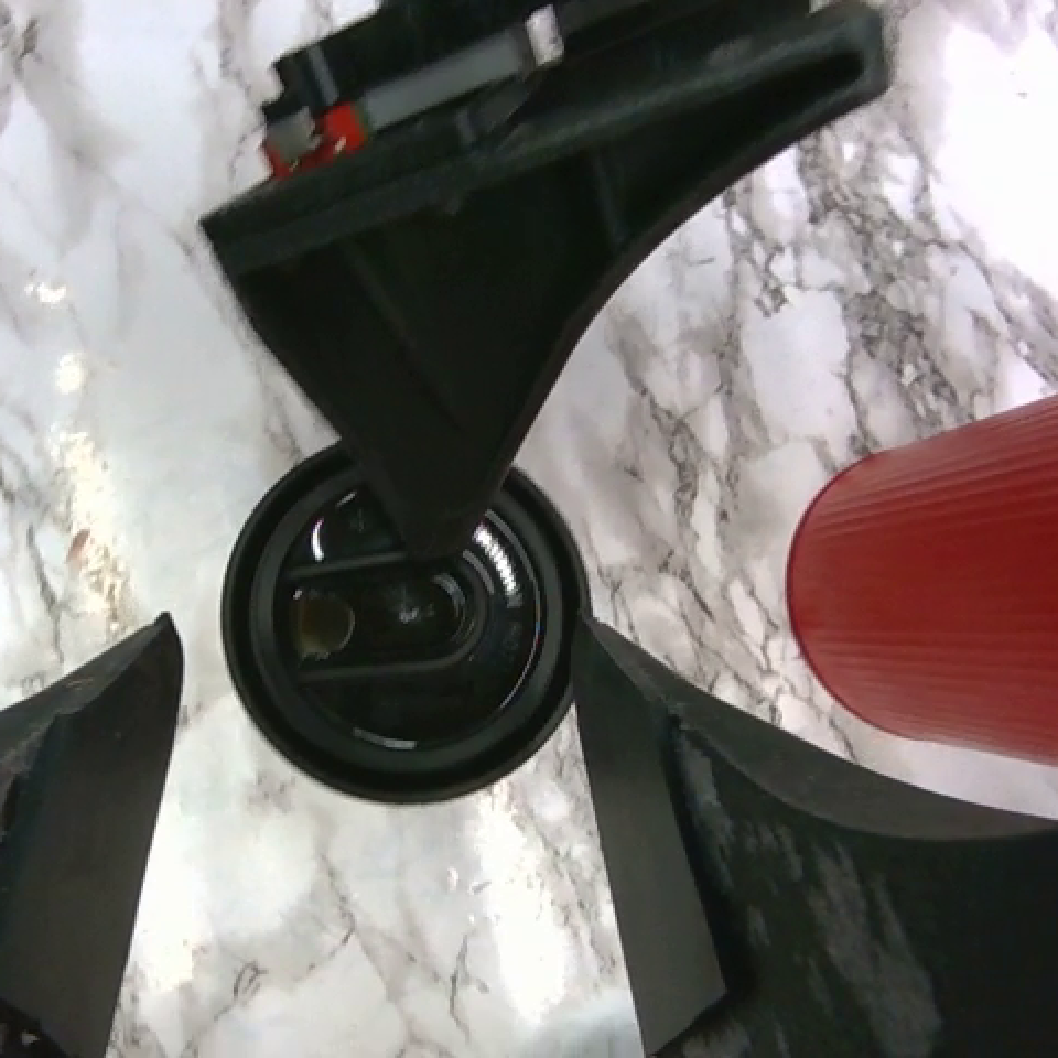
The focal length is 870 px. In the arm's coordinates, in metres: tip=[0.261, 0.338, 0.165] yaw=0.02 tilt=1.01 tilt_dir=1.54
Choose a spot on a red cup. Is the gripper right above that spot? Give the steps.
Red cup: at (948, 563)
Where the gripper would land: (366, 649)
Offset right in the picture ~ 0.154 m
Offset up in the picture ~ 0.021 m
Picture right, in the arm's axes = (cos(yaw), sin(yaw)) = (cos(0.02), sin(0.02)) = (1.000, 0.020)
Picture up, in the arm's axes = (-sin(yaw), cos(yaw)) = (-0.020, 1.000)
Move = offset right * picture right + offset up * picture up = 0.154 * (1.000, 0.020) + 0.021 * (-0.020, 1.000) = (0.154, 0.024) m
Goal = tip + move = (0.261, 0.338) + (0.154, 0.024) = (0.415, 0.362) m
Distance to move = sqrt(0.154**2 + 0.024**2) = 0.156 m
Lined up (within 0.02 m)? 0.156 >= 0.02, so no
